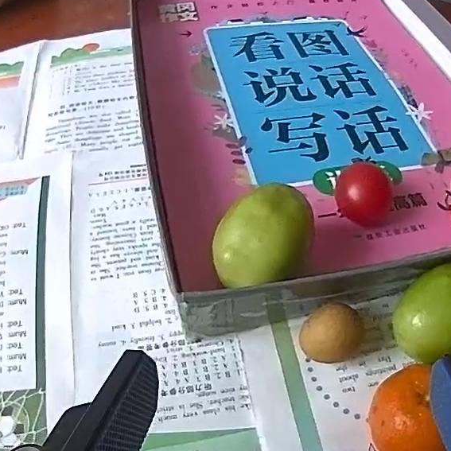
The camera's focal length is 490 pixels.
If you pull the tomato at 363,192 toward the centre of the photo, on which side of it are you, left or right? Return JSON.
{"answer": "left"}
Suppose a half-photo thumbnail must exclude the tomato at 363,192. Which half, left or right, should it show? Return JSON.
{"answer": "left"}
